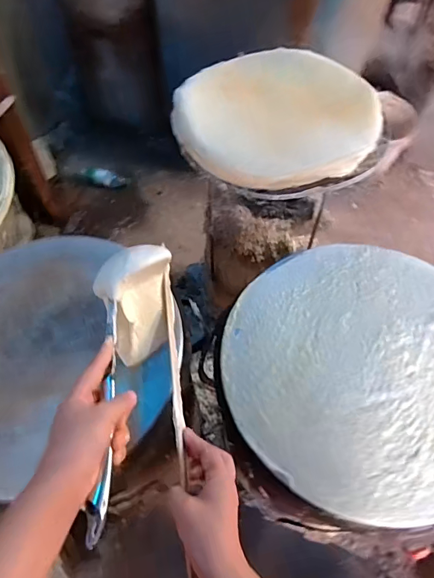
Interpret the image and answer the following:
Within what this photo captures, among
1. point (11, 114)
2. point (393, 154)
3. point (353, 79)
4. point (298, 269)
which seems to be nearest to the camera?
point (298, 269)

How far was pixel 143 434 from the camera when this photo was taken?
498 millimetres

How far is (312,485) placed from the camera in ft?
1.65

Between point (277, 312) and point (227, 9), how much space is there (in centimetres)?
134.8

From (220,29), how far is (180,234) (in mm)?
769

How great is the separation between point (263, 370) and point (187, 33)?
5.021 feet

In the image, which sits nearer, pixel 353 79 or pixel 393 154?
pixel 353 79

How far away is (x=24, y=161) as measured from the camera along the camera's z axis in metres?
1.50

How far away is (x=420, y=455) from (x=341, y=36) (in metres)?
1.57

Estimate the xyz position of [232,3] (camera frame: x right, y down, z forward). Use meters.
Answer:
(0.050, -0.986, 1.476)

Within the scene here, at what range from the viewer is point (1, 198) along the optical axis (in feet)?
2.39

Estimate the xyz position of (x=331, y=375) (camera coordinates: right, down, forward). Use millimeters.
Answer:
(148, 113, 562)

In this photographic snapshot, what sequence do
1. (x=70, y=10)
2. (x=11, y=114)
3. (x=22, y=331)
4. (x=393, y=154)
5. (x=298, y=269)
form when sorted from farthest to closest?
(x=393, y=154), (x=70, y=10), (x=11, y=114), (x=298, y=269), (x=22, y=331)

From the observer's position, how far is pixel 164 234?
180.3cm

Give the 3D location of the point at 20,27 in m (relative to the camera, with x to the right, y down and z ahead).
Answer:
(-0.808, -1.073, 1.693)

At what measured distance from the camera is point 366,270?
2.125ft

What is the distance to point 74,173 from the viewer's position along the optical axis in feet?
6.32

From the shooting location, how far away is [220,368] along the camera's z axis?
0.58 metres

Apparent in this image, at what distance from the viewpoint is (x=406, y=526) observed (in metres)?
0.48

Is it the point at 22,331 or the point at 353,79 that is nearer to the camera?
the point at 22,331

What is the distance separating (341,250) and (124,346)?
36.3 cm

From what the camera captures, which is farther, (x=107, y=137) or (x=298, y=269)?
(x=107, y=137)

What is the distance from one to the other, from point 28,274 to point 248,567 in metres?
0.48
